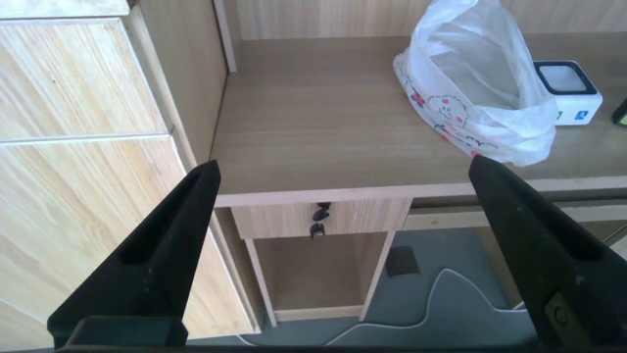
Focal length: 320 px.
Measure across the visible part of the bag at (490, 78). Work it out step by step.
Actual size ≈ 21.3 cm
Edges: (420, 114), (530, 59)
Size in the image = √((530 − 420)² + (114 − 59)²) = 123 px
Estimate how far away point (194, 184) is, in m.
0.114
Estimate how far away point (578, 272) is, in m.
0.076
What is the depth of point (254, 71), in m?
0.665
